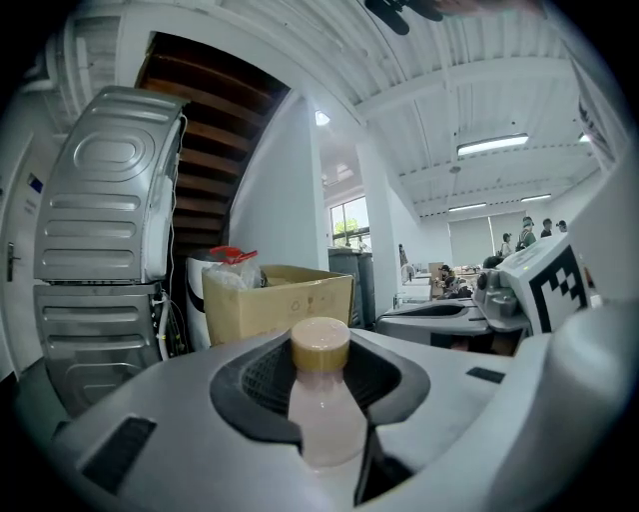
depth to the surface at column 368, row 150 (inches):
59.3
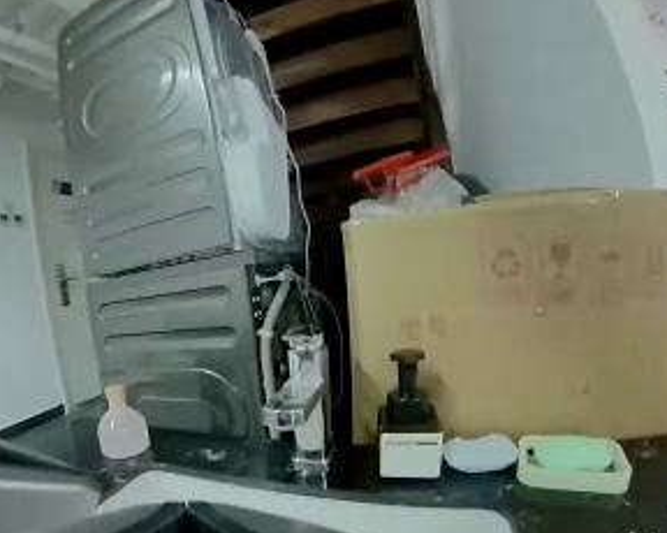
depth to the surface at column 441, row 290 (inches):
16.3
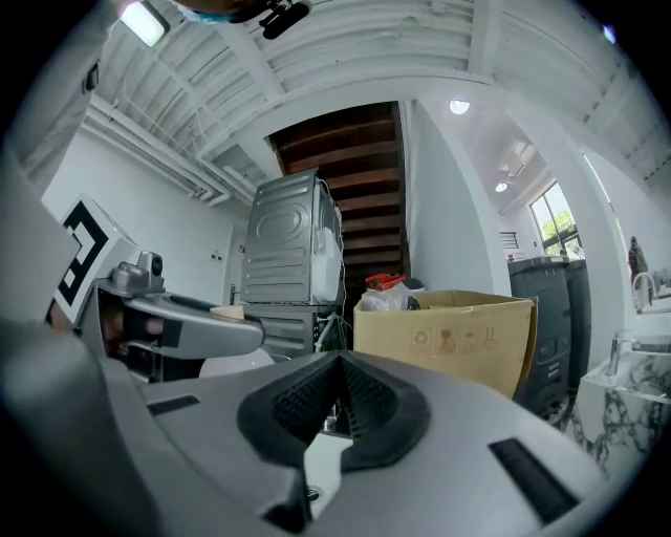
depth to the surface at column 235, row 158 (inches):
59.9
